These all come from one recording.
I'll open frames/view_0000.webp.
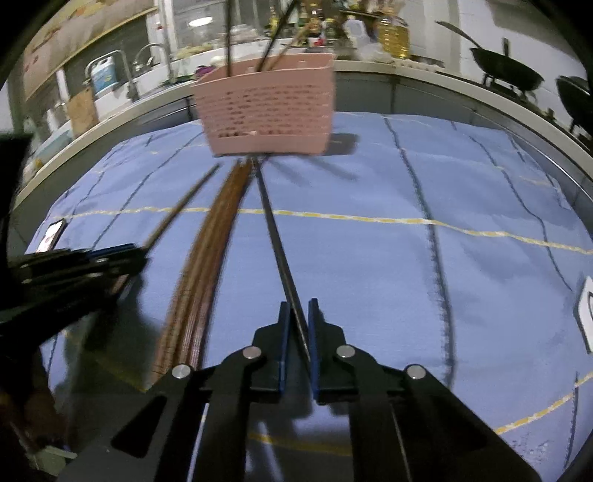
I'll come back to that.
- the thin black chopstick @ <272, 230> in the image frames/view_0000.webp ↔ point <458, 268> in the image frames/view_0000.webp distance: 0.141 m
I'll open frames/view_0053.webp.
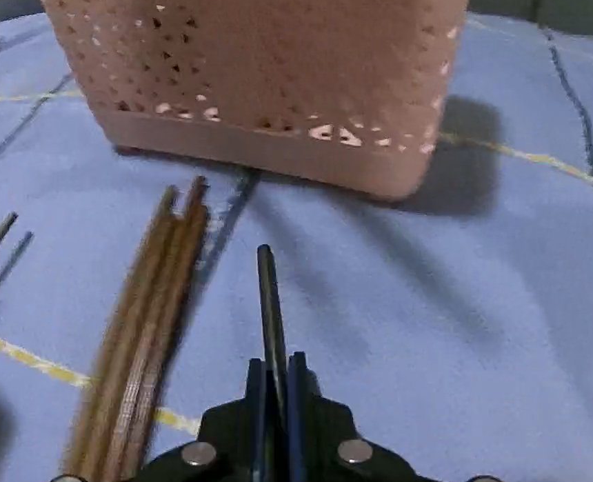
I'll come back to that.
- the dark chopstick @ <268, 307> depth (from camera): 0.134 m
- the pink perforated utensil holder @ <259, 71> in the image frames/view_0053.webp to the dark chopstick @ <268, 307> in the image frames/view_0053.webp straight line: 0.078 m
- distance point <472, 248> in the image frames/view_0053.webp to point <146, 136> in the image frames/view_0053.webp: 0.146 m
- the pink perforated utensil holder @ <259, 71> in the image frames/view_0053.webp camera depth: 0.136 m
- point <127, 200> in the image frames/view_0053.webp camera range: 0.175 m
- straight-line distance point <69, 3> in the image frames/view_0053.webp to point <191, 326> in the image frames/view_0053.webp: 0.133 m
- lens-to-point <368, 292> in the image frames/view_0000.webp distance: 0.132 m
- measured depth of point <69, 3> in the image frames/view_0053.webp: 0.129 m
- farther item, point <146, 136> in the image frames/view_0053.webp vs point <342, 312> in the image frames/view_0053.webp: point <146, 136> in the image frames/view_0053.webp
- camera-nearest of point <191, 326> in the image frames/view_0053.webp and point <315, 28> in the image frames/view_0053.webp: point <315, 28> in the image frames/view_0053.webp
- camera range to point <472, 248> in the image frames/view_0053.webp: 0.149 m
